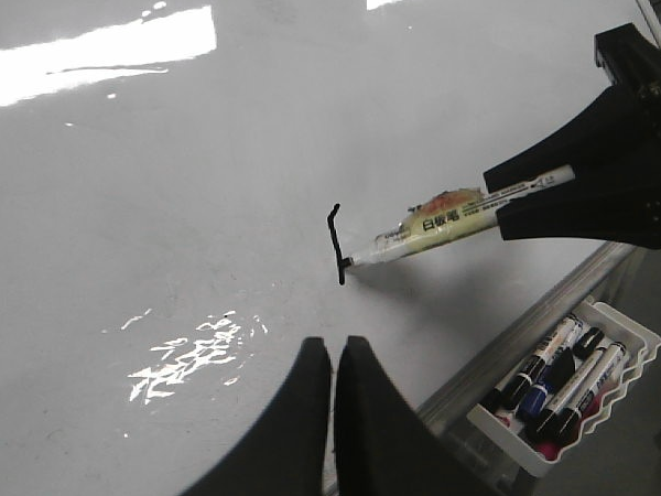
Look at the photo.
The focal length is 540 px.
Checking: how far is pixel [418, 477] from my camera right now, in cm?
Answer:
~6.8 centimetres
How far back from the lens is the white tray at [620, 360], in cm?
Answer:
~53.7 centimetres
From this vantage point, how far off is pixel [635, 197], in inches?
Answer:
~8.8 inches
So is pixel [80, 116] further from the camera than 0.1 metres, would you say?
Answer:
yes
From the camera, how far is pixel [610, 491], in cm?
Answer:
~120.2 centimetres
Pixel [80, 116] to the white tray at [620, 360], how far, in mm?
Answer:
~524 millimetres
